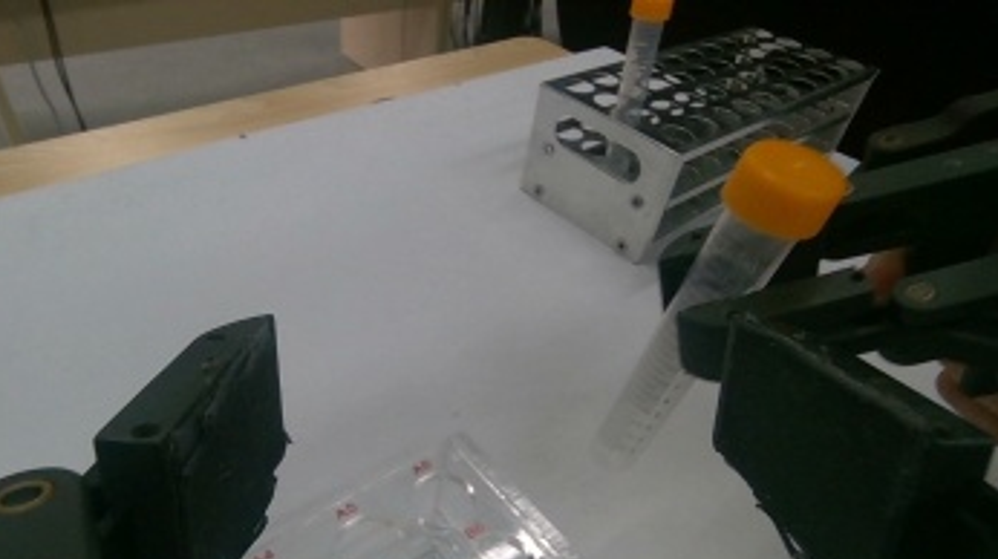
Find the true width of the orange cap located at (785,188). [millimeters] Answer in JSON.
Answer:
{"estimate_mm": 20}
